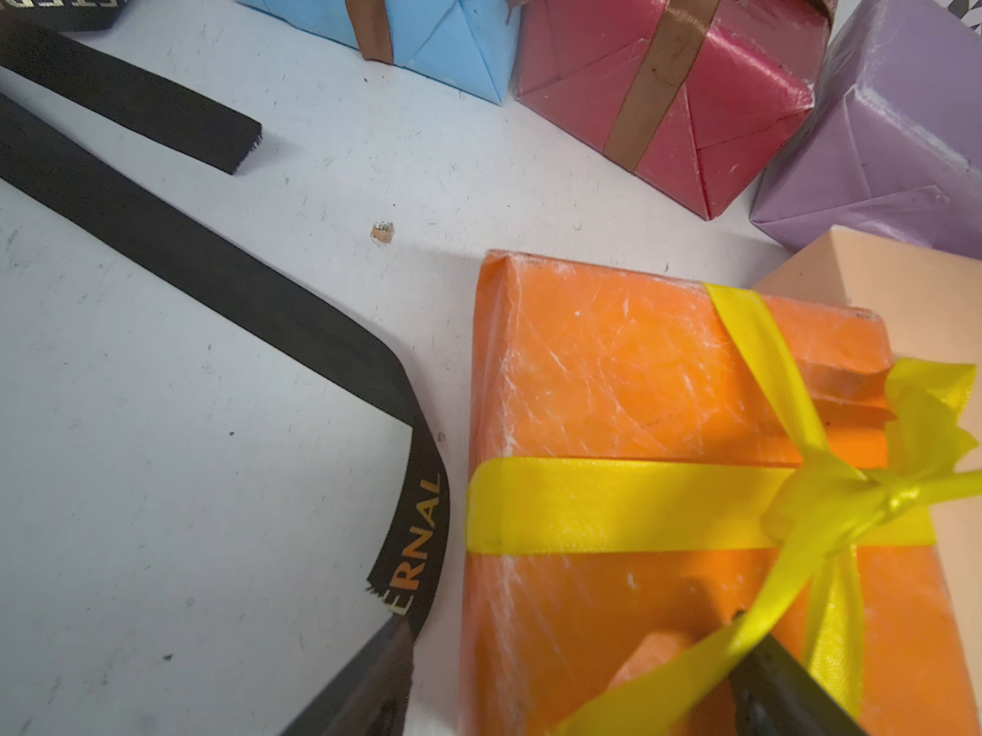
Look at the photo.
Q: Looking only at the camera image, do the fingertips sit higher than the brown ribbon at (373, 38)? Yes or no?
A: No
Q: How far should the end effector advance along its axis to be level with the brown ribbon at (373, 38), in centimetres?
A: 19.5 cm
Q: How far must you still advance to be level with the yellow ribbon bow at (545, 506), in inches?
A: 0.3 in
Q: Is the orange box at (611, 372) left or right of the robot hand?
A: Right
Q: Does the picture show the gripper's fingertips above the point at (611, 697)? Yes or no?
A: Yes
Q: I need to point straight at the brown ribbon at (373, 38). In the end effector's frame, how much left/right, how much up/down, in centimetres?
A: Left by 8.1 cm / up by 13.9 cm
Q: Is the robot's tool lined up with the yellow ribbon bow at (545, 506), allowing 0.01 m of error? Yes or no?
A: No
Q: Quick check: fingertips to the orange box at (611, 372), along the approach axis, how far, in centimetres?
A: 3.4 cm
